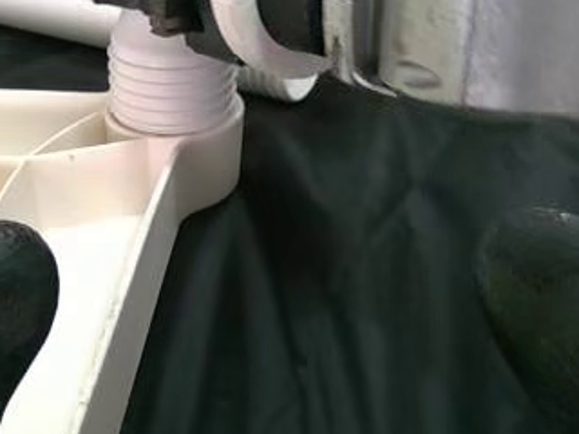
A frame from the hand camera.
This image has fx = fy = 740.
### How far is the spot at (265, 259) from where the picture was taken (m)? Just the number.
0.259

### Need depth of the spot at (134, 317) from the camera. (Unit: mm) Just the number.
211

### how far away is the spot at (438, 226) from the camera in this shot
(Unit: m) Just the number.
0.281

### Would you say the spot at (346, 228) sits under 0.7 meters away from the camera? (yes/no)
yes

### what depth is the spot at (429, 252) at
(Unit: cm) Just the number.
26.7

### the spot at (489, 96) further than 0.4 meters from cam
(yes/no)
no

